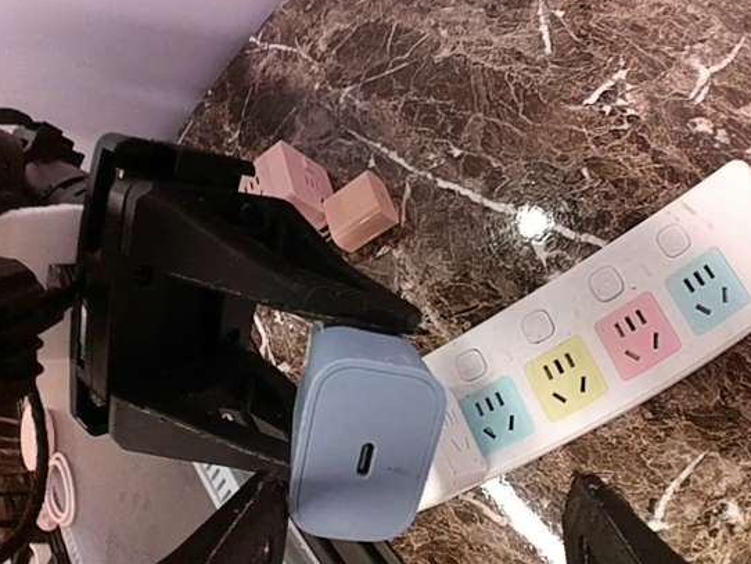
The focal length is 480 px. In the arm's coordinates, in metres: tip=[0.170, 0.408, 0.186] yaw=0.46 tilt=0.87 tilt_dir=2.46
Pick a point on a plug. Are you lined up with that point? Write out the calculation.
Plug: at (366, 455)
Where the gripper would land if lowered straight down: (426, 498)
Error right in the picture ≈ -0.008 m
Error up in the picture ≈ 0.011 m
Picture right, in the arm's axes = (cos(yaw), sin(yaw)) = (cos(0.46), sin(0.46)) = (0.896, 0.444)
Picture up, in the arm's axes = (-sin(yaw), cos(yaw)) = (-0.444, 0.896)
Move = error right × picture right + error up × picture up = -0.008 × (0.896, 0.444) + 0.011 × (-0.444, 0.896) = (-0.012, 0.006) m
Target = tip + move = (0.170, 0.408) + (-0.012, 0.006) = (0.158, 0.414) m
Distance to move = √((-0.012)² + 0.006²) = 0.013 m
Lined up (within 0.02 m)? 0.013 < 0.02, so yes
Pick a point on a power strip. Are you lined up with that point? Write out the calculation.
Power strip: at (604, 340)
Where the gripper would land if lowered straight down: (426, 498)
Error right in the picture ≈ 0.027 m
Error up in the picture ≈ 0.052 m
Picture right, in the arm's axes = (cos(yaw), sin(yaw)) = (cos(0.46), sin(0.46)) = (0.896, 0.444)
Picture up, in the arm's axes = (-sin(yaw), cos(yaw)) = (-0.444, 0.896)
Move = error right × picture right + error up × picture up = 0.027 × (0.896, 0.444) + 0.052 × (-0.444, 0.896) = (0.001, 0.059) m
Target = tip + move = (0.170, 0.408) + (0.001, 0.059) = (0.171, 0.467) m
Distance to move = √(0.001² + 0.059²) = 0.059 m
Lined up (within 0.02 m)? 0.059 ≥ 0.02, so no
